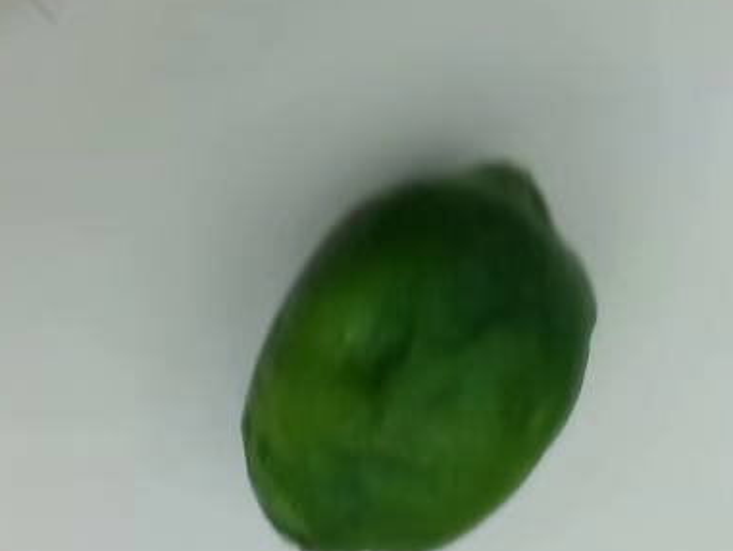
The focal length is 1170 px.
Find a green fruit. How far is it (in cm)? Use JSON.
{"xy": [416, 378], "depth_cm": 20.6}
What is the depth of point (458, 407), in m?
0.210
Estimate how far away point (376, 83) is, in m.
0.257
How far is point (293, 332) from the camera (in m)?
0.218
